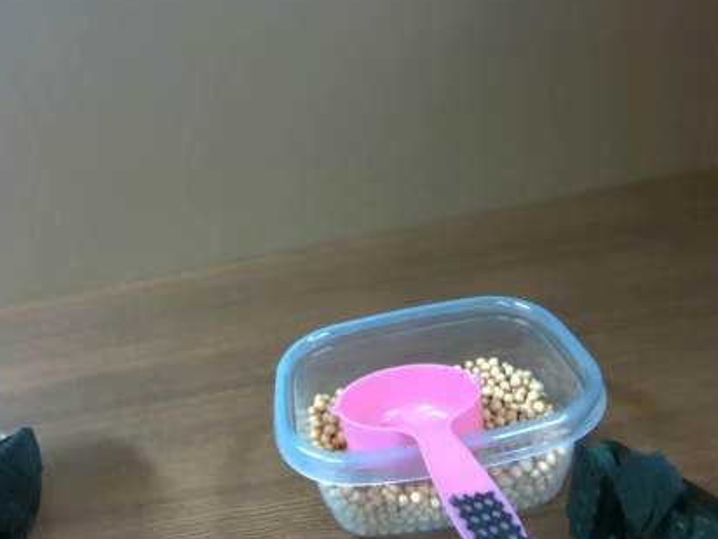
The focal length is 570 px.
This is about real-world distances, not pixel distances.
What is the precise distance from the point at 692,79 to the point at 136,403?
63.6cm

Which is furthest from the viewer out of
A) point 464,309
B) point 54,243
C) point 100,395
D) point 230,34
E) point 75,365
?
point 54,243

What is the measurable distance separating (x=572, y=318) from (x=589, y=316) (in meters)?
0.01

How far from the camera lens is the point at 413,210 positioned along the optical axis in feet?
2.09

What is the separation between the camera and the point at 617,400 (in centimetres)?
36.2

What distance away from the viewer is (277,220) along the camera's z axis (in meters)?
0.62

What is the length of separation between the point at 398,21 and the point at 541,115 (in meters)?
0.18

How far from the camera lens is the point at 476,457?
0.808 ft

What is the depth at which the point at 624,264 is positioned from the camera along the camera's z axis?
507 mm

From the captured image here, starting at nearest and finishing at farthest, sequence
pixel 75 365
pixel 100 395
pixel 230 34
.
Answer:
pixel 100 395 → pixel 75 365 → pixel 230 34

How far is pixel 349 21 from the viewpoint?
53.9 centimetres

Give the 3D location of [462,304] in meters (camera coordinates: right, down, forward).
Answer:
(0.062, 0.021, 0.348)

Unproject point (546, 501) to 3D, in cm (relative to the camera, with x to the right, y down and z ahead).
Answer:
(9.3, 11.5, 29.0)

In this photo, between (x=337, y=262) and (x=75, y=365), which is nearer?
(x=75, y=365)

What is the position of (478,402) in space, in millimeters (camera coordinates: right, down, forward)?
(56, 63, 274)

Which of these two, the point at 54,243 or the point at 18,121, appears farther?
the point at 54,243

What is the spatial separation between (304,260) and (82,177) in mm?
247

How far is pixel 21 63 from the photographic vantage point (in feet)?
1.66

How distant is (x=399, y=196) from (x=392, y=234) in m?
0.04

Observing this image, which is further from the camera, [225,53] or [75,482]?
[225,53]

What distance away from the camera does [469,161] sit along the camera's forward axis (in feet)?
2.04

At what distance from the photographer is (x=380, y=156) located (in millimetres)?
603

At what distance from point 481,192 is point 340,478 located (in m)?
0.45
